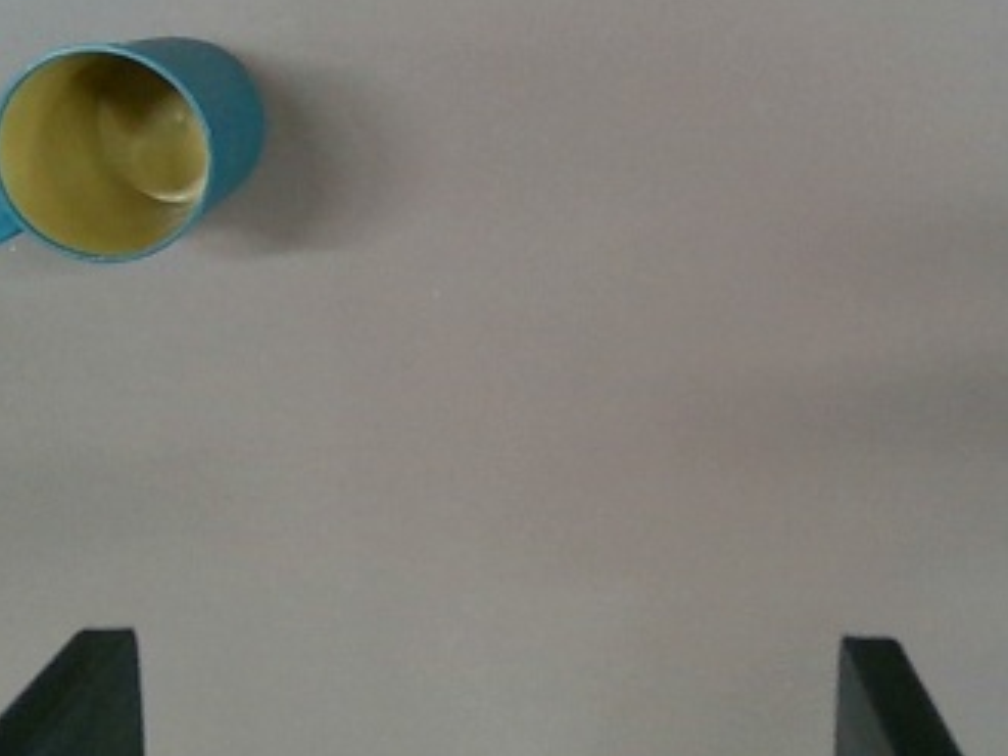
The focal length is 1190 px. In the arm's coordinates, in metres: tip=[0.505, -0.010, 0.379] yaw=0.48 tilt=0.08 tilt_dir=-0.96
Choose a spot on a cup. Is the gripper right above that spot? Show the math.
Cup: pixel (121, 142)
Where the gripper would land: (539, 199)
Offset right in the image ≈ -0.185 m
Offset up in the image ≈ 0.030 m
Image right, in the arm's axes = (cos(yaw), sin(yaw)) = (cos(0.48), sin(0.48)) = (0.887, 0.462)
Image up, in the arm's axes = (-sin(yaw), cos(yaw)) = (-0.462, 0.887)
Move = offset right * image right + offset up * image up = -0.185 * (0.887, 0.462) + 0.030 * (-0.462, 0.887) = (-0.178, -0.059) m
Target = tip + move = (0.505, -0.010) + (-0.178, -0.059) = (0.327, -0.069) m
Length of the move = sqrt((-0.178)^2 + (-0.059)^2) = 0.188 m
Lined up (within 0.02 m)? 0.188 >= 0.02, so no
